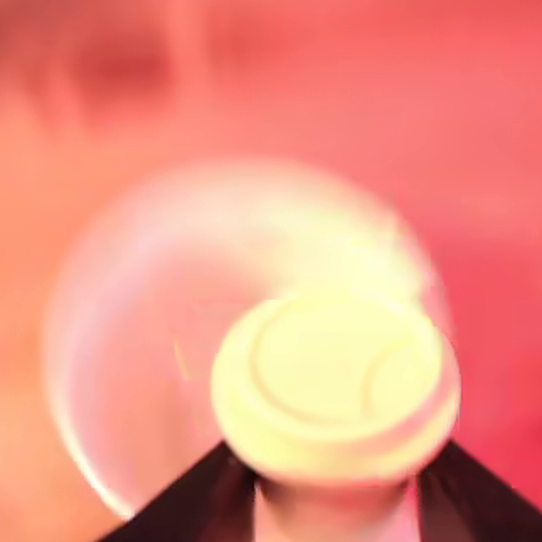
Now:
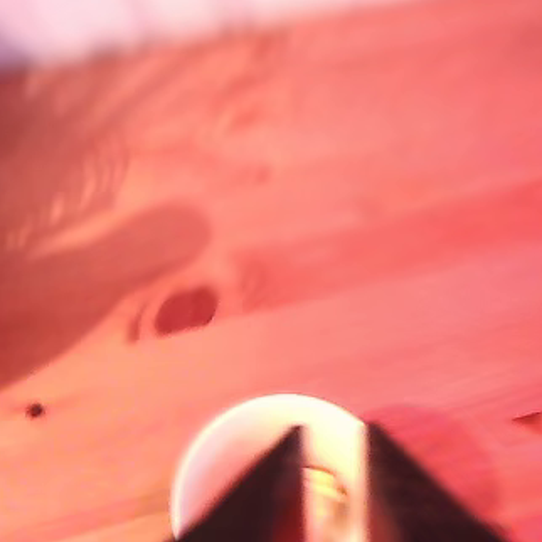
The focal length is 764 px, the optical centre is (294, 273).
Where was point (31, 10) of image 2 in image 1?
out of view
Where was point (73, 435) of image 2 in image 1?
out of view
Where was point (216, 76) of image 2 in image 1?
out of view
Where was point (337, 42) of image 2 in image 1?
out of view
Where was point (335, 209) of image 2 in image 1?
out of view
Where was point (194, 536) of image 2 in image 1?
on the gripper
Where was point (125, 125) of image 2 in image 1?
out of view
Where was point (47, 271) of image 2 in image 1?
out of view
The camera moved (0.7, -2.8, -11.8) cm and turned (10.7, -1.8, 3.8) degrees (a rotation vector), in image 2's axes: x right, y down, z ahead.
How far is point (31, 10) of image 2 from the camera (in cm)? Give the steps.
In image 1: out of view, so can't triangulate
Estimated depth ≈ 48.7 cm
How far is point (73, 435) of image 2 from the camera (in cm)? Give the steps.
In image 1: out of view, so can't triangulate
Estimated depth ≈ 37.5 cm
